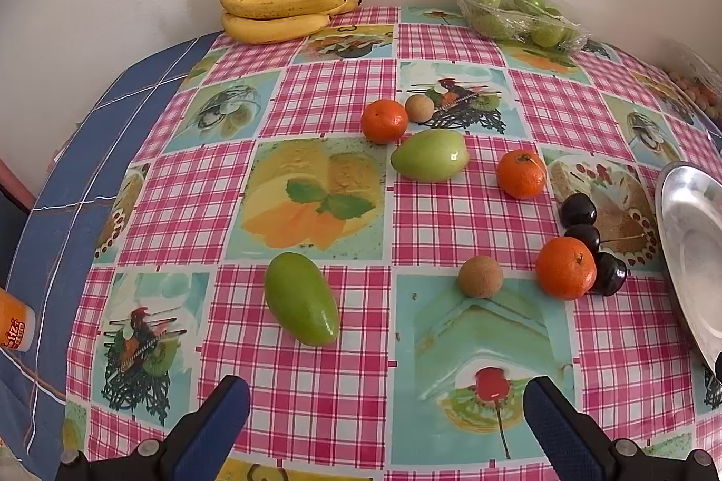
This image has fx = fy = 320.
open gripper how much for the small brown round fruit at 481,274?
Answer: 2.7 cm
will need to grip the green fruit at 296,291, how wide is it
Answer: 3.5 cm
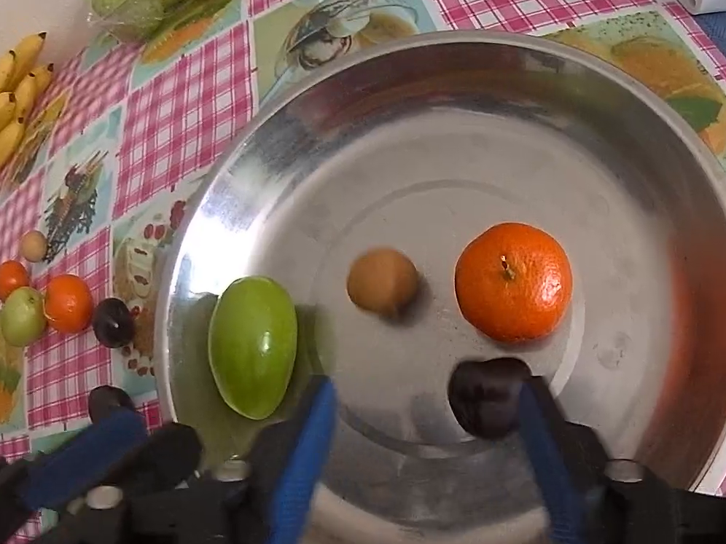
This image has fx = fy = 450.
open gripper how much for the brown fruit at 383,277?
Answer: 2.7 cm
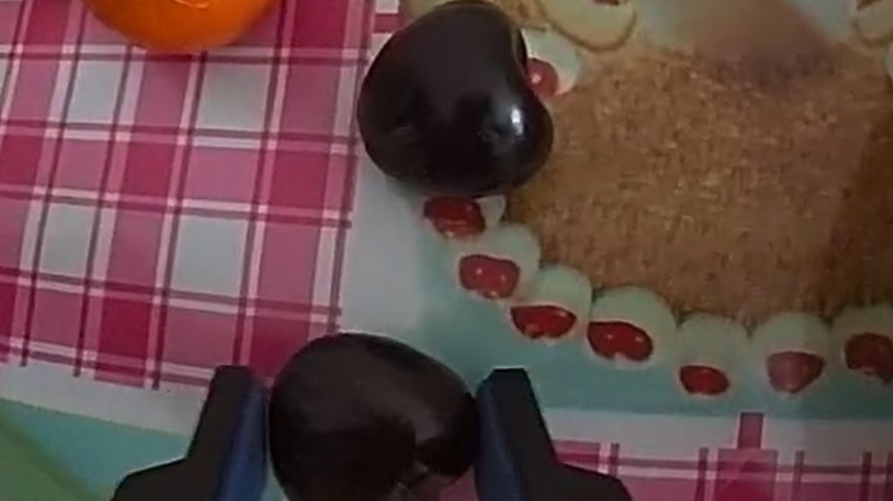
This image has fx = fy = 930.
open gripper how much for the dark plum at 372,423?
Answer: 2.7 cm
